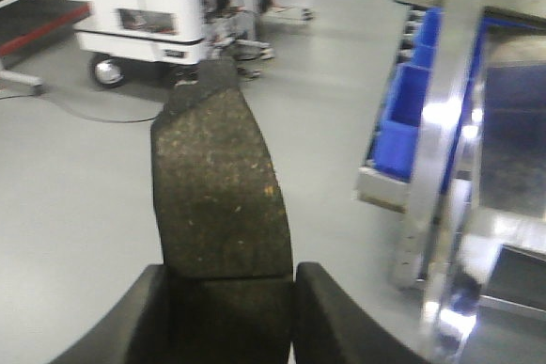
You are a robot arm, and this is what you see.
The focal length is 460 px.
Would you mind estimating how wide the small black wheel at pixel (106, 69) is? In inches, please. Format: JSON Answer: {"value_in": 6.8}
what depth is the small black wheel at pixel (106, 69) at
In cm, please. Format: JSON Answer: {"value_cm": 234.5}
